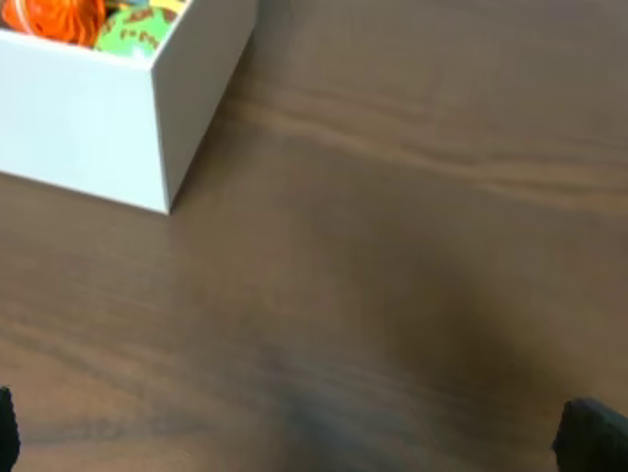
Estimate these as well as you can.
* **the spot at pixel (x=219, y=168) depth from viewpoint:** 33.7 centimeters
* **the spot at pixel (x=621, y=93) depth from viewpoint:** 42.9 centimeters
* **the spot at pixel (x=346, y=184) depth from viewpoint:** 34.3 centimeters
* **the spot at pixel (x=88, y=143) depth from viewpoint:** 27.6 centimeters
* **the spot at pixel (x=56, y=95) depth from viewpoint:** 25.3 centimeters
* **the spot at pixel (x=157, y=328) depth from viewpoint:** 27.5 centimeters
